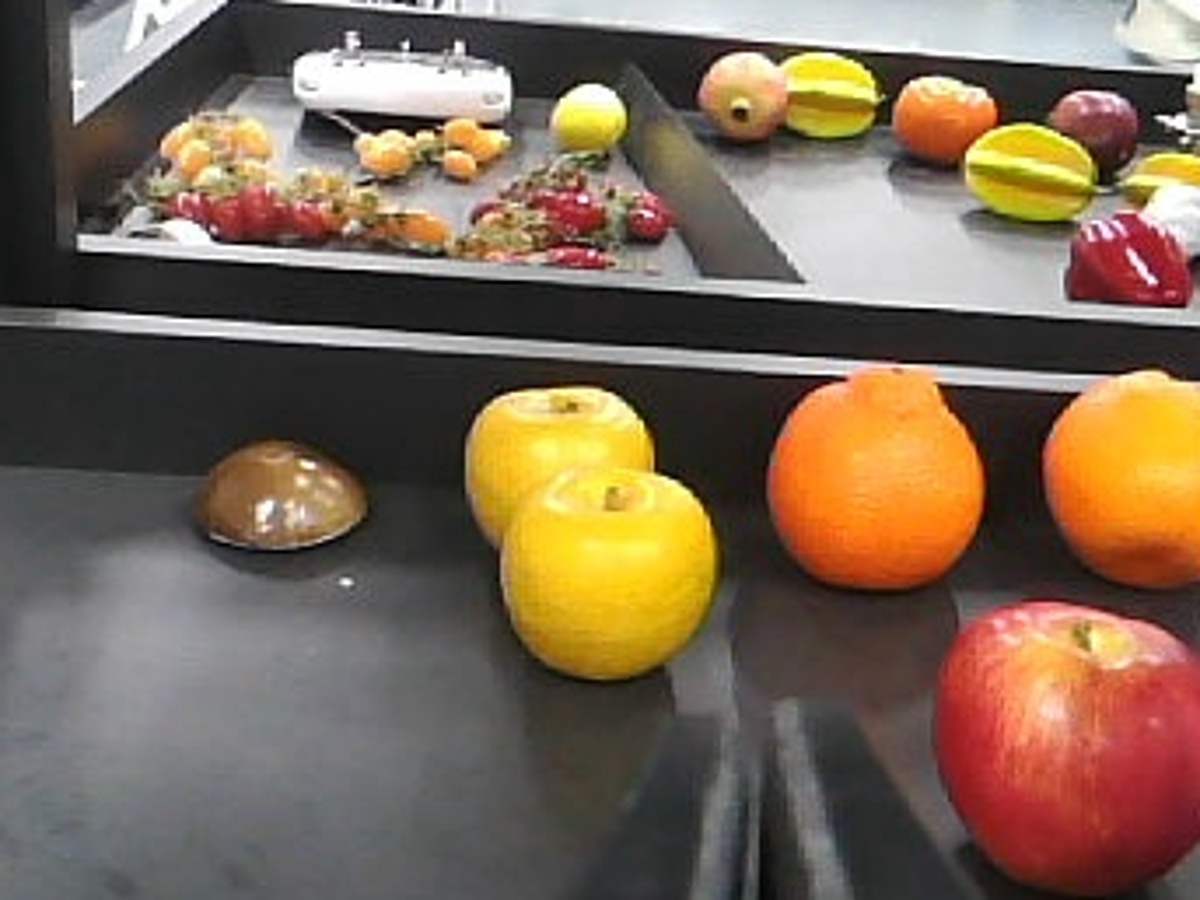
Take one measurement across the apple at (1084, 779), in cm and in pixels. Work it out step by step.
Physical size ≈ 9.3 cm
Endpoints: (1084, 607), (1084, 894)
Size in pixels = 894 − 607 = 287 px
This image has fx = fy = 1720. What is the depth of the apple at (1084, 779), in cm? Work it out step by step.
Distance = focal length × physical size ÷ size in pixels = 1720 × 9.3 ÷ 287 = 55.7 cm
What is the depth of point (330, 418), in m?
0.800
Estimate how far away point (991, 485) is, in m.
0.835
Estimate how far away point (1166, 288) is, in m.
1.099
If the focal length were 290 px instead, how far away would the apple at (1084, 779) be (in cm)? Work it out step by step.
Distance = focal length × physical size ÷ size in pixels = 290 × 9.3 ÷ 287 = 9.4 cm
